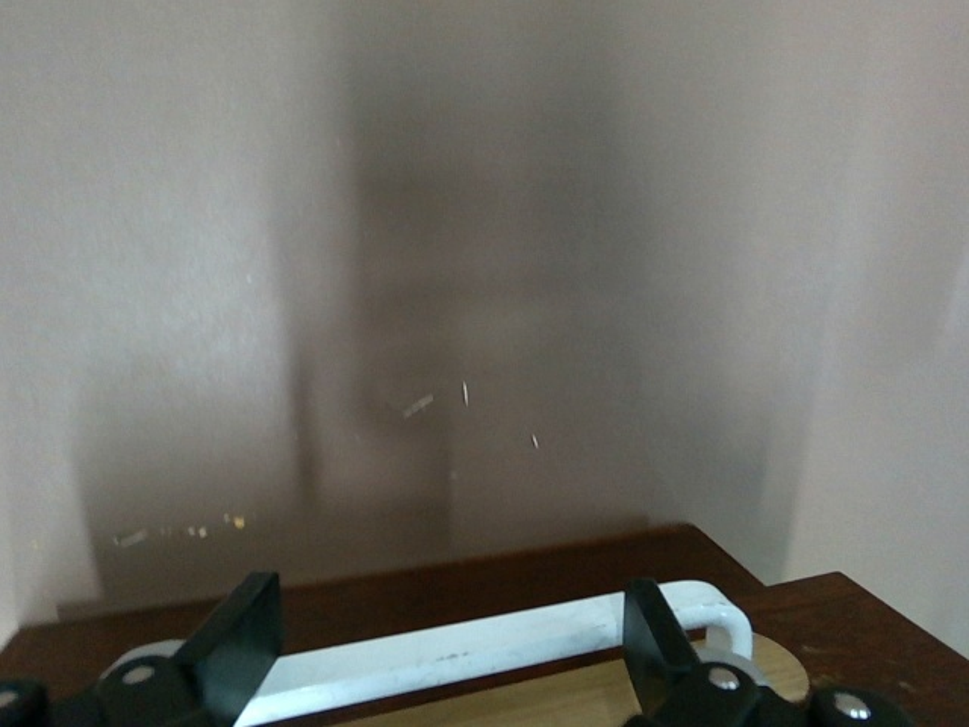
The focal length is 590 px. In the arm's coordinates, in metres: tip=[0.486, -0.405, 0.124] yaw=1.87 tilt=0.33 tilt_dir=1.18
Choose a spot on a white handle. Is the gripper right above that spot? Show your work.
White handle: pixel (501, 653)
Going straight down, the gripper lands at: (398, 423)
Gap right in the image ~ 0.011 m
Gap up in the image ~ -0.015 m
Image right, in the arm's axes = (cos(yaw), sin(yaw)) = (cos(1.87), sin(1.87)) = (-0.295, 0.956)
Image up, in the arm's axes = (-sin(yaw), cos(yaw)) = (-0.956, -0.295)
Move = gap right * image right + gap up * image up = 0.011 * (-0.295, 0.956) + (-0.015) * (-0.956, -0.295) = (0.011, 0.015) m
Goal = tip + move = (0.486, -0.405) + (0.011, 0.015) = (0.497, -0.390) m
Length of the move = sqrt(0.011**2 + 0.015**2) = 0.019 m
Lined up (within 0.02 m)? 0.019 < 0.02, so yes
